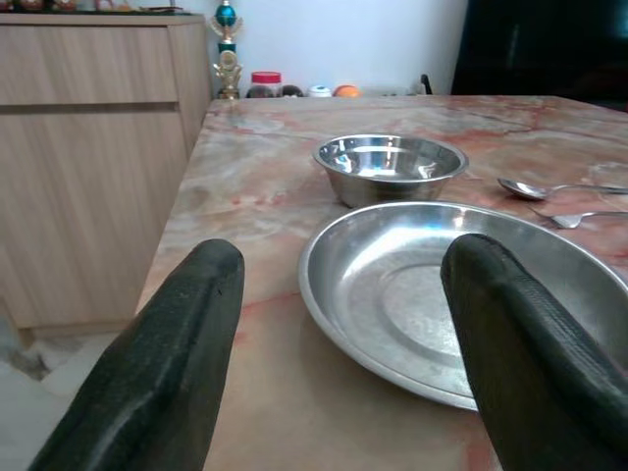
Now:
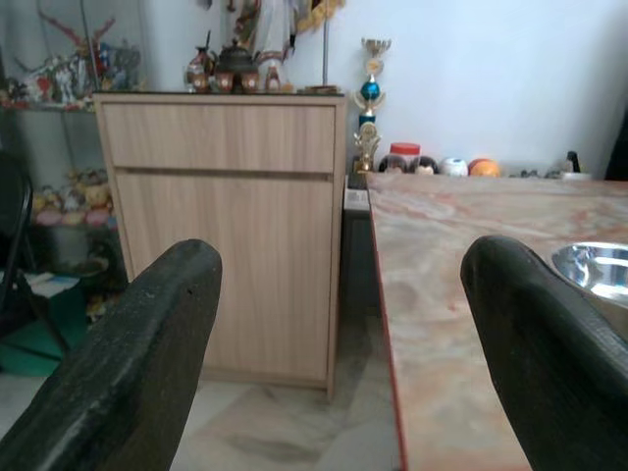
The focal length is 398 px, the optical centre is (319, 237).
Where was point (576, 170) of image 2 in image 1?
[428, 91]
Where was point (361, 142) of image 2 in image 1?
[223, 73]
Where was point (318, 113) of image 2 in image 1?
[149, 35]
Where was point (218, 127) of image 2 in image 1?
[34, 54]
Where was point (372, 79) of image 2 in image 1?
[226, 3]
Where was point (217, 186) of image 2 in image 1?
[50, 124]
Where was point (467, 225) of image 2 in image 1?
[290, 136]
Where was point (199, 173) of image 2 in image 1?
[24, 110]
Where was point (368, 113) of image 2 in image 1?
[227, 41]
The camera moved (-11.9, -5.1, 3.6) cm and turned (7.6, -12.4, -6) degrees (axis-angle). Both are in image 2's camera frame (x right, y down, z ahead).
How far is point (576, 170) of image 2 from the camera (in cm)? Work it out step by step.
Match in image 1: (428, 91)
Lens distortion: small
With the camera's turn undone = (428, 91) rotated by (-7.6, 12.4, 6) degrees = (535, 155)
Disparity in x = 535 - 576 = -41 px
Pixels from centre = 535 - 319 = 216 px
Depth = (focal length · move right - pixels from centre · move ahead) / disparity = (398 · (-11.9) - 216 · 3.6) / (-41) = (-4736.2 - 777.6) / (-41) = -5513.8 / (-41) = 134.5 cm
